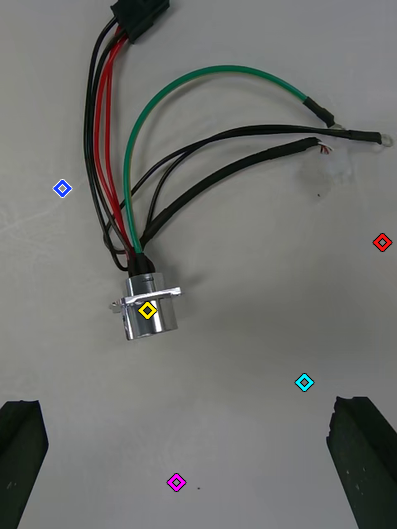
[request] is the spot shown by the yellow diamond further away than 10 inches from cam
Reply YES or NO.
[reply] NO
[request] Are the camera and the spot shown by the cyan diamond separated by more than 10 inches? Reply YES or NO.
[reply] NO
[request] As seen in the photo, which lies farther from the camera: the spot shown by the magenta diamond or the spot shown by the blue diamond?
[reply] The spot shown by the magenta diamond
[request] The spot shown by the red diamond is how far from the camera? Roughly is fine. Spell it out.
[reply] Seven inches
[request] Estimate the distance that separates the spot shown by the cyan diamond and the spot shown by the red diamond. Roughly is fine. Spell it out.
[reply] Four inches
